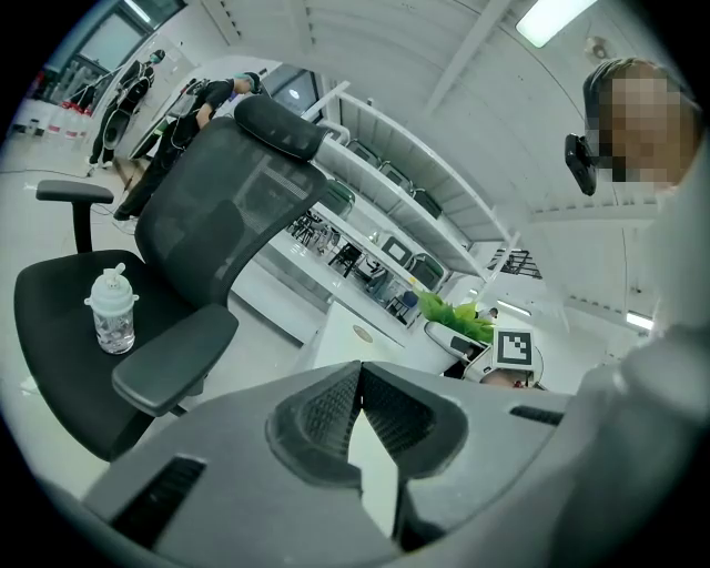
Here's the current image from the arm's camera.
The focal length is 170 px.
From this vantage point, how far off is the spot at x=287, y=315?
1.381 meters
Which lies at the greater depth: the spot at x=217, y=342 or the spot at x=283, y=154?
the spot at x=283, y=154
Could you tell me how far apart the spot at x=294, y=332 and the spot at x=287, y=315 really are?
0.183 meters
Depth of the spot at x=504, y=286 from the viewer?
4.070 meters
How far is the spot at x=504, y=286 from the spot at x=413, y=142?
5.157 meters
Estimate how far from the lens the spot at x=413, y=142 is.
0.975 meters
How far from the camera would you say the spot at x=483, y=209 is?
1.077 meters
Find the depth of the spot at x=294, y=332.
1.277 meters
